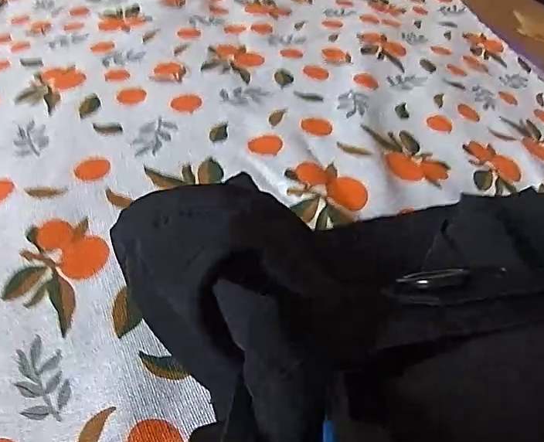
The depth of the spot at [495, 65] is 41 cm.
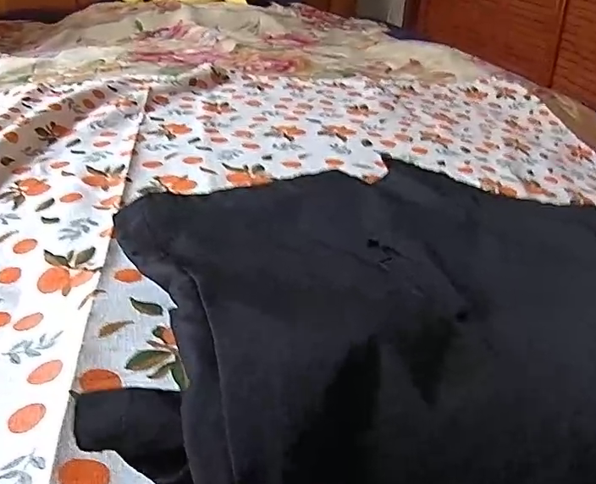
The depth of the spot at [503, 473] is 15 cm.
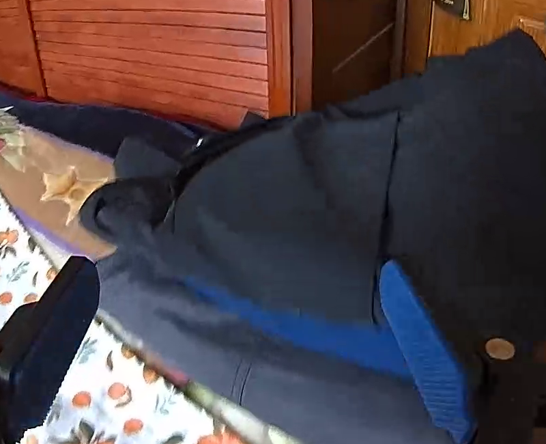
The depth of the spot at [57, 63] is 78 cm.
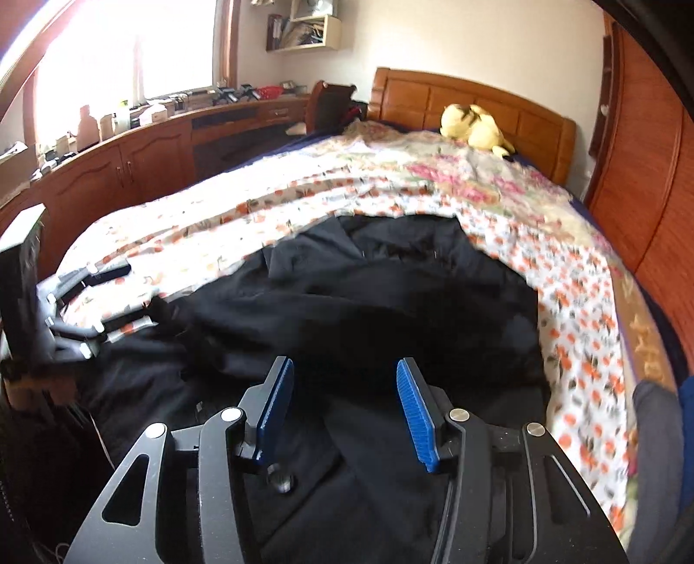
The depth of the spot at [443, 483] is 16 cm.
